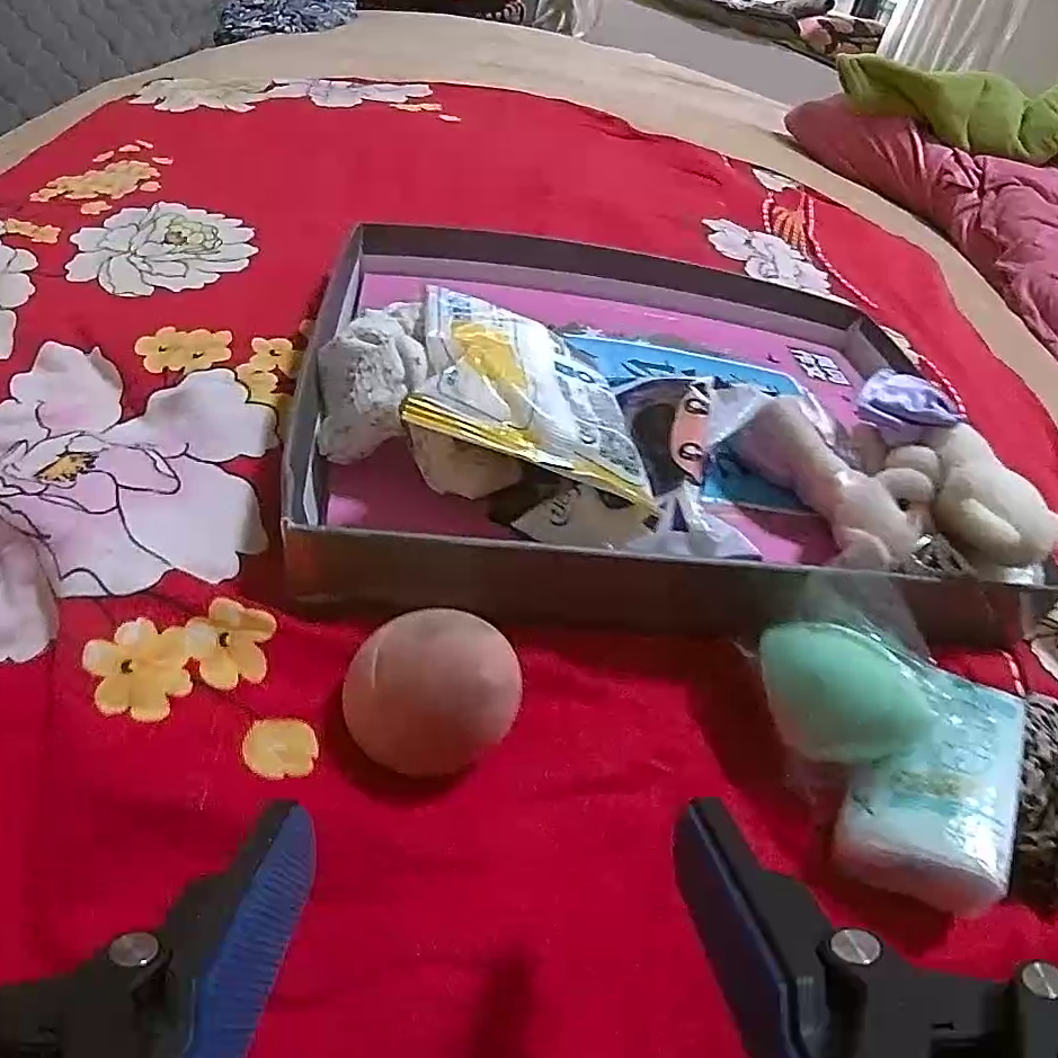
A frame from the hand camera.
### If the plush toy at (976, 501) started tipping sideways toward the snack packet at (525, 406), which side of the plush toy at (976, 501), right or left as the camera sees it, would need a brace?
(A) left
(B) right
(A)

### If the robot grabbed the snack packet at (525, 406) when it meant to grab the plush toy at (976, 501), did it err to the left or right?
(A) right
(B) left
(B)

